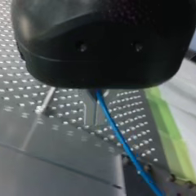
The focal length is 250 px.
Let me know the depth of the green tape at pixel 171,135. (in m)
0.436 metres
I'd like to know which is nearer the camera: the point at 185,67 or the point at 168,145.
the point at 168,145
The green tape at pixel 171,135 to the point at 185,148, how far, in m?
0.031 metres
